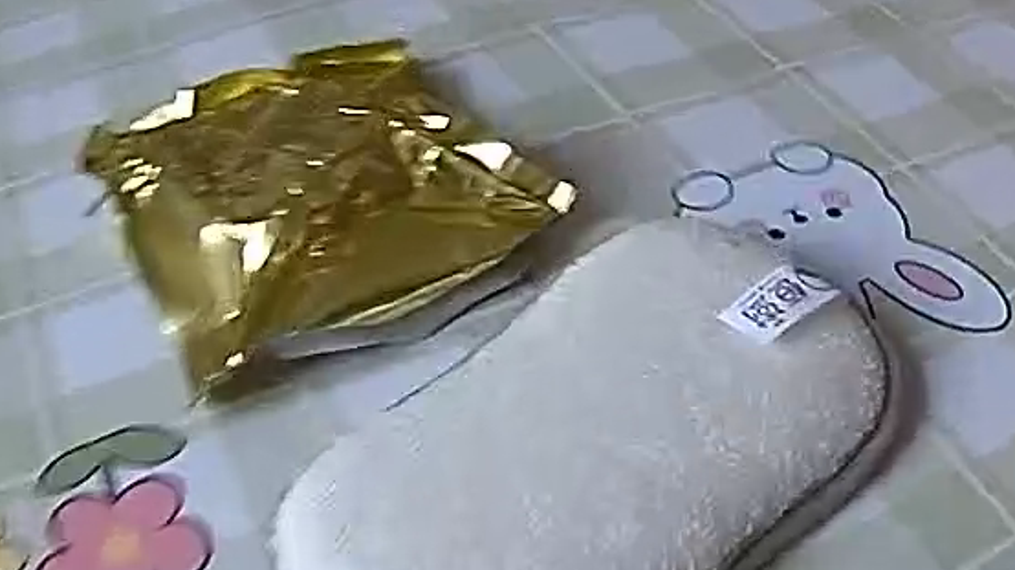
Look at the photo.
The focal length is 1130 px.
For the slowest grab of the crumpled gold foil wrapper, should the gripper parked at the left or right edge of the picture be used?
right

The crumpled gold foil wrapper would end up on which side, left or right, if the picture were turned through 360°?
left

